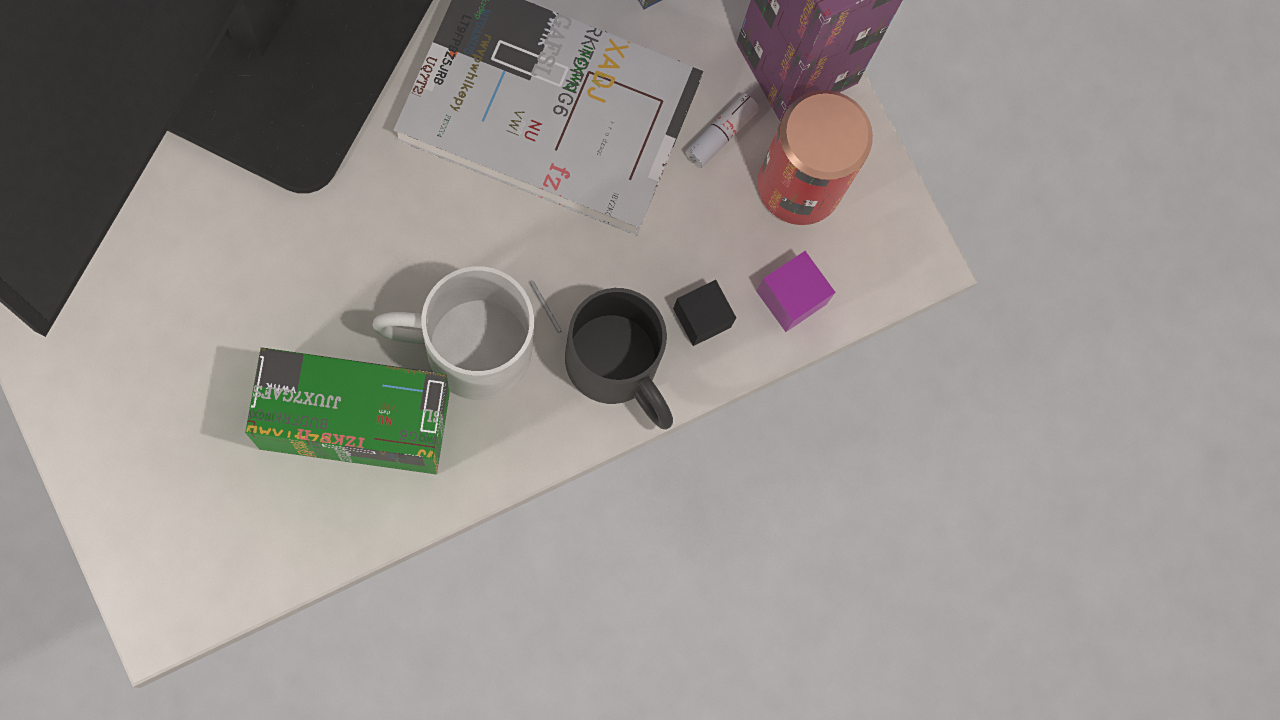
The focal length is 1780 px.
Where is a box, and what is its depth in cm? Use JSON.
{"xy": [348, 410], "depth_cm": 122.9}
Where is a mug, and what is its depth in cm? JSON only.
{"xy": [471, 331], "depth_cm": 131.9}
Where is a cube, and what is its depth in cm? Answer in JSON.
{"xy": [704, 312], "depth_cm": 130.6}
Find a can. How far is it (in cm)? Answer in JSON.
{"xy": [814, 157], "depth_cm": 124.3}
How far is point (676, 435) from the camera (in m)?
2.090
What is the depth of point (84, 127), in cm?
105.3
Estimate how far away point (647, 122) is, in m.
1.344
